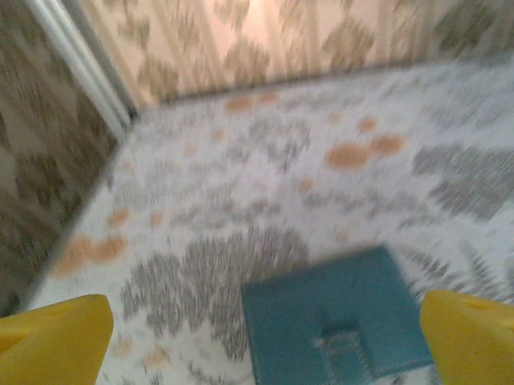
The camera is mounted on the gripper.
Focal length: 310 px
(1) Relative to the claw's center line in the wrist camera, how far up or down is the teal wallet @ (333, 321)?
A: 3.0 in up
B: 3.0 in down
Solution: B
(2) tcp to the teal wallet @ (333, 321) along the approach axis, how far
A: 8.1 in
B: 2.5 in
C: 4.5 in
D: 1.4 in
Solution: B
(3) In this picture, the teal wallet @ (333, 321) is left of the gripper or right?
A: left
B: right
Solution: B
